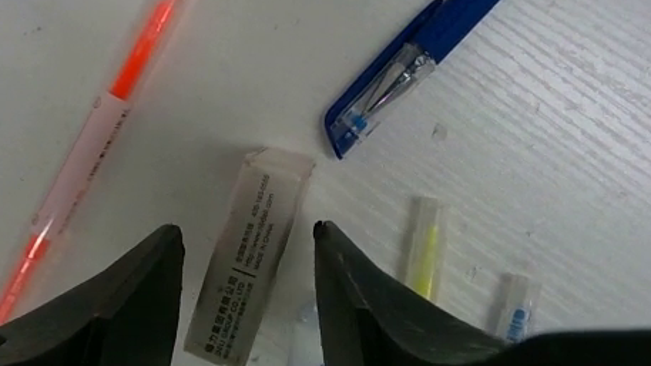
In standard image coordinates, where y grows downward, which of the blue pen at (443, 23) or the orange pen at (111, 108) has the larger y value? The orange pen.
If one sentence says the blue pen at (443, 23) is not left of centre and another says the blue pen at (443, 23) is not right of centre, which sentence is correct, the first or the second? The first.
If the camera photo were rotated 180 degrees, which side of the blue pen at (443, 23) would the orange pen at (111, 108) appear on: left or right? Right.
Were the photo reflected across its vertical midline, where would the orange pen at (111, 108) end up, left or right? Right.
